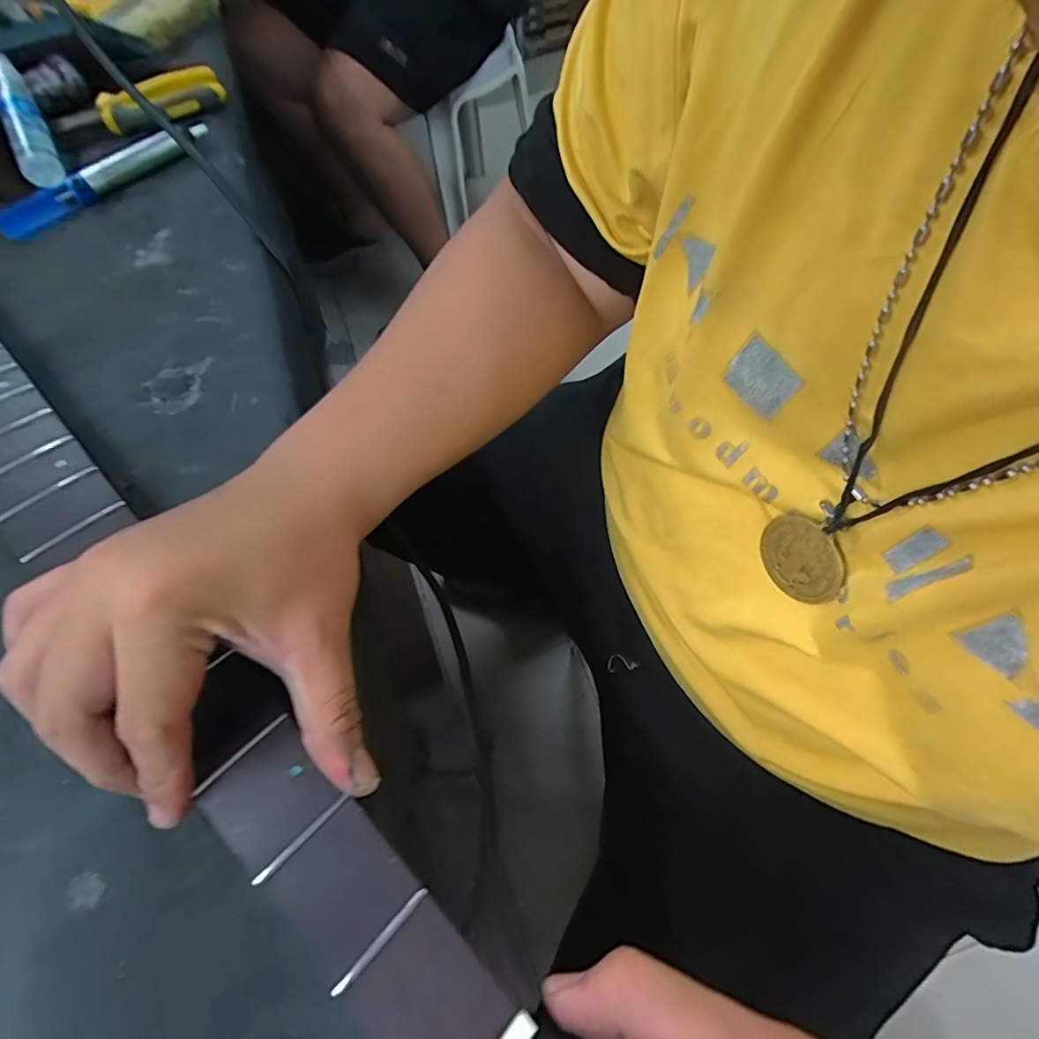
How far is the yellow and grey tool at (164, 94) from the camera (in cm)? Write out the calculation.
Edges: (100, 116), (221, 82)
Physical span across the view ≈ 11.4 cm
Span in the image = √((221 − 100)² + (116 − 82)²) = 126 px
Focal length ≈ 540 px
Distance from the camera = focal length × physical span / span in the image = 540 × 11.4 / 126 = 48.9 cm
